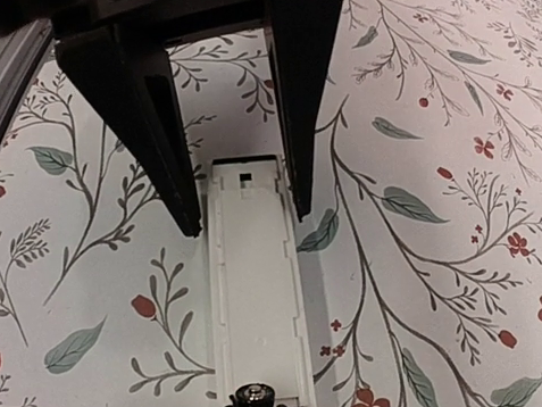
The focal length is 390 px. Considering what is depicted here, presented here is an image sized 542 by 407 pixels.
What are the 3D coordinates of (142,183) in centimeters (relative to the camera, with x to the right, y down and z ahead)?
(-5.7, -0.9, 16.8)

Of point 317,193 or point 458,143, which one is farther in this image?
point 458,143

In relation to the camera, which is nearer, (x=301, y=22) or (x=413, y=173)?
(x=301, y=22)

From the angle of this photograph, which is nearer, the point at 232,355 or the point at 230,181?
the point at 232,355

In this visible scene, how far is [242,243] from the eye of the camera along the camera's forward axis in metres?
0.133

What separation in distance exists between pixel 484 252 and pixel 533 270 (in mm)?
28

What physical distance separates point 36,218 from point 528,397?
227 mm

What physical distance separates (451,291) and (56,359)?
15.9cm

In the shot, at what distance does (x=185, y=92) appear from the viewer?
20.0 centimetres

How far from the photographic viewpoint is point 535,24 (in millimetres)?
279

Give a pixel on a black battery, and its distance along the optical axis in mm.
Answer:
(252, 397), 88 mm

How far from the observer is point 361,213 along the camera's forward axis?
16.3cm

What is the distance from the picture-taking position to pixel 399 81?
211 mm

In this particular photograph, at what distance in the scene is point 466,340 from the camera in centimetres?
13.3

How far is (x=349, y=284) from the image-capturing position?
14.5 cm

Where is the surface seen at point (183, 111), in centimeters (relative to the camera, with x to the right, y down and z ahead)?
(-4.5, -4.7, 19.2)

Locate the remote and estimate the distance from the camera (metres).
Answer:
[255,281], 0.124 metres

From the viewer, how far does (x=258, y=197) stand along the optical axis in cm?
14.5

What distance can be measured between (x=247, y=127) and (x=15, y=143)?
12.9cm
